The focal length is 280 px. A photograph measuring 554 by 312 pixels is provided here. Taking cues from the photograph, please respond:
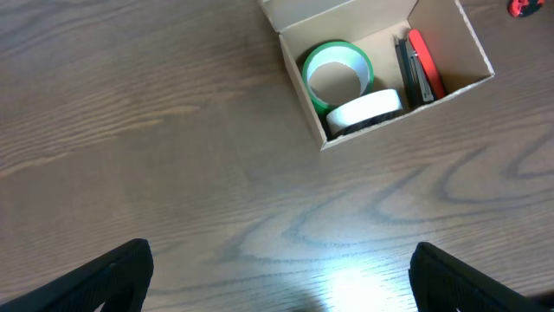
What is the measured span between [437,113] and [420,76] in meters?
0.058

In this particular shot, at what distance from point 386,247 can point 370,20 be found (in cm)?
30.1

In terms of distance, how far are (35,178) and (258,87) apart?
1.250 feet

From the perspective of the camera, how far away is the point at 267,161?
15.95 inches

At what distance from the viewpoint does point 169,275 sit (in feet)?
1.334

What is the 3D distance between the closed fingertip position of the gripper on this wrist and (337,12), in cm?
30.8

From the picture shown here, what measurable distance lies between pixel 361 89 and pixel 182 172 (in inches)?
11.08

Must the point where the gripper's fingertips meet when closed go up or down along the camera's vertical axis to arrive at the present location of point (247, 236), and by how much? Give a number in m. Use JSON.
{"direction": "down", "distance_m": 0.079}

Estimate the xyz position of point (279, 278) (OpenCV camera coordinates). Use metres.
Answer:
(0.001, 0.170, 0.390)

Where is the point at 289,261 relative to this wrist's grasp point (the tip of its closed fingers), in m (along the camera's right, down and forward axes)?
(0.016, 0.112, 0.296)

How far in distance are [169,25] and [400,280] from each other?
1.654ft

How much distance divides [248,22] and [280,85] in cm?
11.2

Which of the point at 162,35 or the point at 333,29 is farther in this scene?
the point at 162,35

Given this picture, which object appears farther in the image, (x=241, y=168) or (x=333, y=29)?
(x=241, y=168)

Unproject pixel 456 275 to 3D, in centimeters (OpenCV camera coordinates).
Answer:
(4.6, 3.1, 7.2)

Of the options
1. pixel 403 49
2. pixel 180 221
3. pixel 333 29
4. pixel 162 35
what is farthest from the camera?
pixel 162 35

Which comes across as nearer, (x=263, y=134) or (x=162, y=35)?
(x=263, y=134)

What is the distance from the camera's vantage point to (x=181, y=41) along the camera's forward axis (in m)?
0.434

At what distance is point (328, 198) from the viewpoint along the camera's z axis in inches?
15.45

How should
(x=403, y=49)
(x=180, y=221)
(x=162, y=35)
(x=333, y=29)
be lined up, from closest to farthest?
(x=333, y=29) < (x=403, y=49) < (x=180, y=221) < (x=162, y=35)

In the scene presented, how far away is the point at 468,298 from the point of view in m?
0.067

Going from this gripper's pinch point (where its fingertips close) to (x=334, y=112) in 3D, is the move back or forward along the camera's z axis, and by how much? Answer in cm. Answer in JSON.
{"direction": "forward", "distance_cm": 22.6}

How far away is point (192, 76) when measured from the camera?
16.83 inches

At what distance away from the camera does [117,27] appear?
0.448m

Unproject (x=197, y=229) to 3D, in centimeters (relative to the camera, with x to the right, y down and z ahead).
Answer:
(-11.8, 10.5, 40.8)

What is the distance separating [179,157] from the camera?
41.9 cm

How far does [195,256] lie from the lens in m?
0.405
